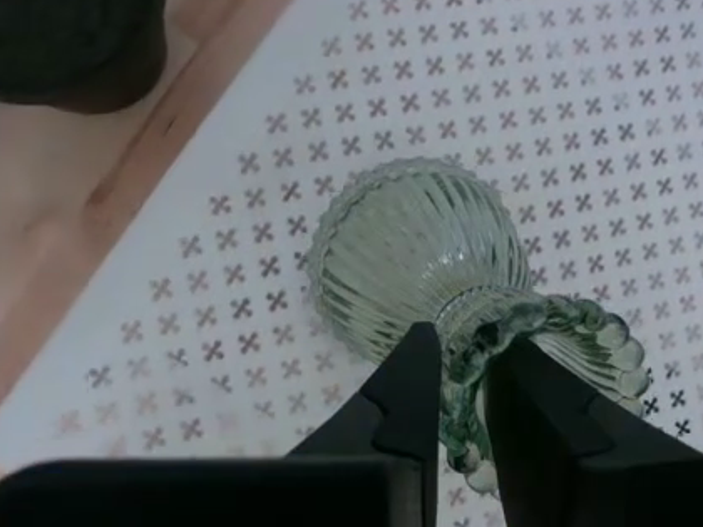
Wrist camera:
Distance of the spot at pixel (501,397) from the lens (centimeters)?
8.3 centimeters
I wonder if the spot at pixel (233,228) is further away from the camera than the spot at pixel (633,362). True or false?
true
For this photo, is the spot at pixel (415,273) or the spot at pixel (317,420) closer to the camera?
the spot at pixel (415,273)
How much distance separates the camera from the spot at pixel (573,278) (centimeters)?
20.1 centimeters
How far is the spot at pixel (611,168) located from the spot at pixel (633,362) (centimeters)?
12.4 centimeters
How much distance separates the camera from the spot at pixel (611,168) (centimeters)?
20.3 centimeters
